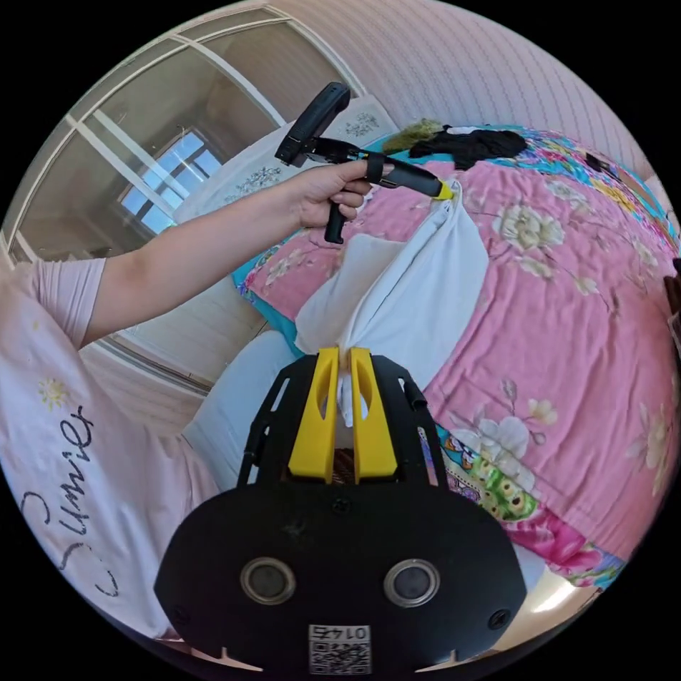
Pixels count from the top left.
[INFO] pixel (496, 266) camera depth: 10 in
[INFO] pixel (388, 217) camera depth: 19 in
[INFO] pixel (317, 253) camera depth: 22 in
[INFO] pixel (328, 169) camera depth: 7 in
